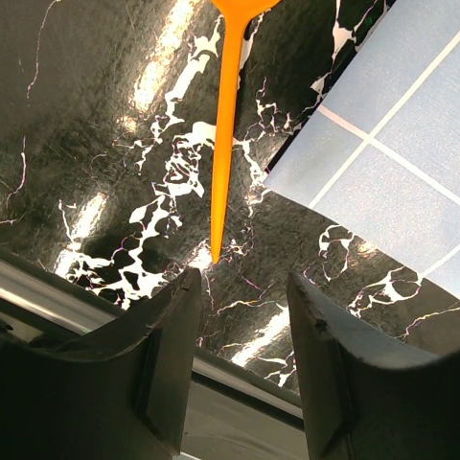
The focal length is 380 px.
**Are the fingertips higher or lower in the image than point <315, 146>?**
Lower

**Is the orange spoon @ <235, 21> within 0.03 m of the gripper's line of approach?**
Nope

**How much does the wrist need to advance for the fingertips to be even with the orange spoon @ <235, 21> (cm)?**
7.8

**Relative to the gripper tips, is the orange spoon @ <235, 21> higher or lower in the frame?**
Higher

